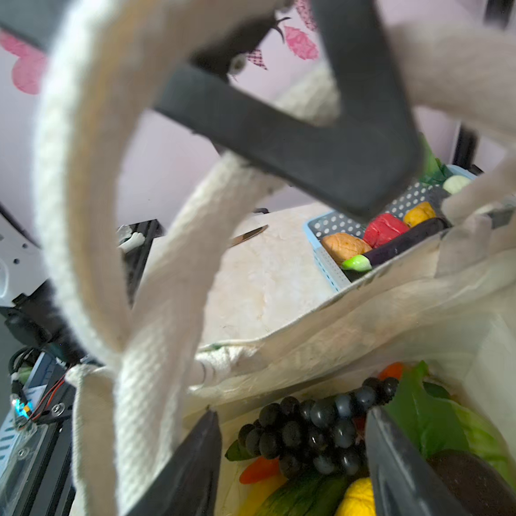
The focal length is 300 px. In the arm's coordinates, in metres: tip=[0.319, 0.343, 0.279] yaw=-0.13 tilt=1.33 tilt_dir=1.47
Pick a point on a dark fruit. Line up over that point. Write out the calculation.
Dark fruit: at (270, 440)
Going straight down, the gripper lands: below the image
Error right in the image: about -0.031 m
Error up in the image: about 0.049 m
Image right, in the arm's axes = (cos(yaw), sin(yaw)) = (cos(-0.13), sin(-0.13)) = (0.992, -0.130)
Image up, in the arm's axes = (-sin(yaw), cos(yaw)) = (0.130, 0.992)
Move = error right * image right + error up * image up = -0.031 * (0.992, -0.130) + 0.049 * (0.130, 0.992) = (-0.024, 0.053) m
New position = tip + move = (0.319, 0.343) + (-0.024, 0.053) = (0.295, 0.396) m
Length of the move = sqrt((-0.024)^2 + 0.053^2) = 0.058 m
Lined up to begin with (within 0.02 m)? 0.058 >= 0.02, so no
